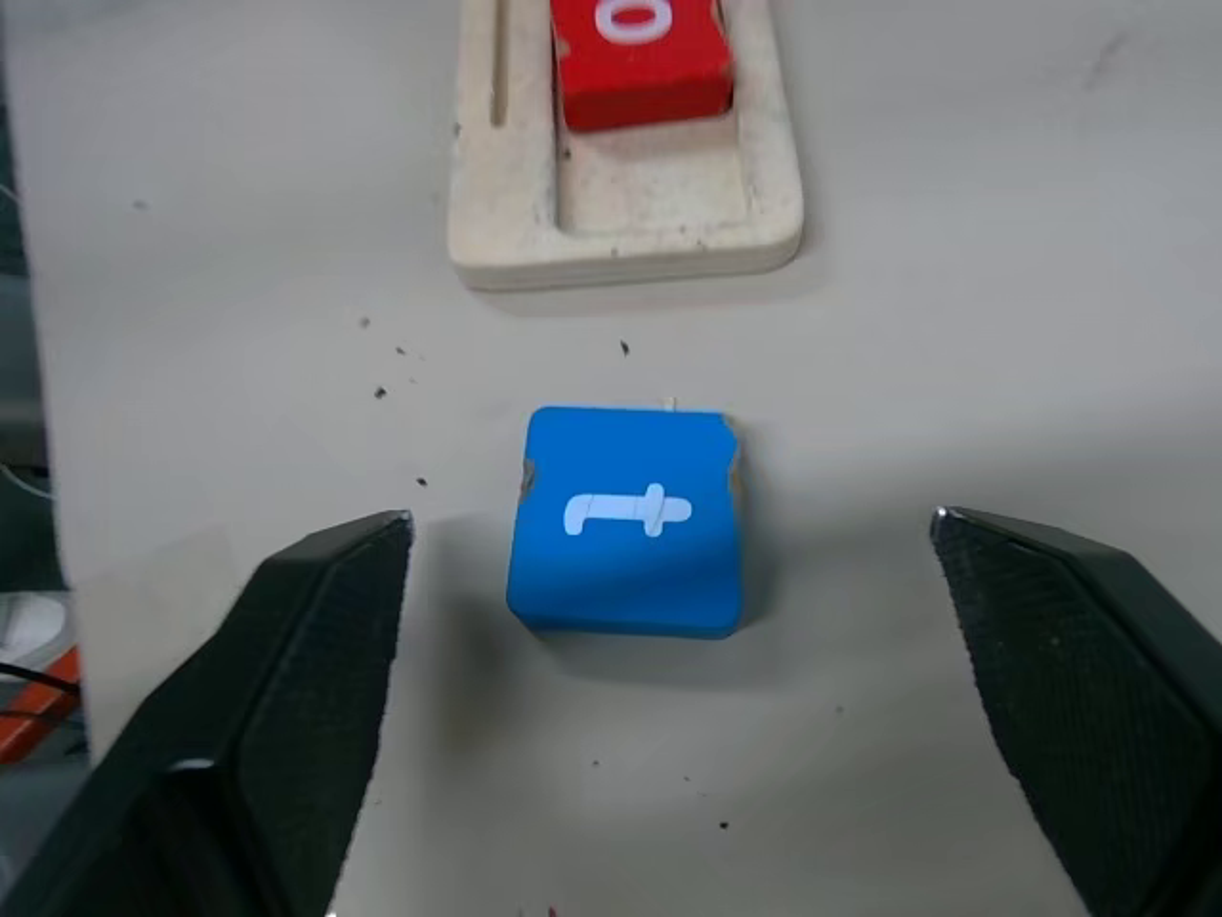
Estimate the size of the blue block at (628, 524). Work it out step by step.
Physical size ≈ 3.4 cm
Edges: (623, 631), (634, 410)
Size in the image = √((634 - 623)² + (631 - 410)²) = 221 px
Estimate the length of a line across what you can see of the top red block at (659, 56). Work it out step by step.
Physical size ≈ 3.3 cm
Edges: (557, 67), (730, 50)
Size in the image = √((730 - 557)² + (67 - 50)²) = 174 px
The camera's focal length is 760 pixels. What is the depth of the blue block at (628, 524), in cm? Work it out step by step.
Depth = focal length × physical size / size in the image = 760 × 3.4 / 221 = 11.7 cm
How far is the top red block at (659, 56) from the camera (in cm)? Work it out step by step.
Depth = focal length × physical size / size in the image = 760 × 3.3 / 174 = 14.4 cm
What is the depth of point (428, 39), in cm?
16.5
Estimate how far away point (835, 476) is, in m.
0.119
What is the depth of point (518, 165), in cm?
14.5
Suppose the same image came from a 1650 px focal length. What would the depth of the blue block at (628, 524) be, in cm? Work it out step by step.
Depth = focal length × physical size / size in the image = 1650 × 3.4 / 221 = 25.4 cm
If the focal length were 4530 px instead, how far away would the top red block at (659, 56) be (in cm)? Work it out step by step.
Depth = focal length × physical size / size in the image = 4530 × 3.3 / 174 = 85.9 cm
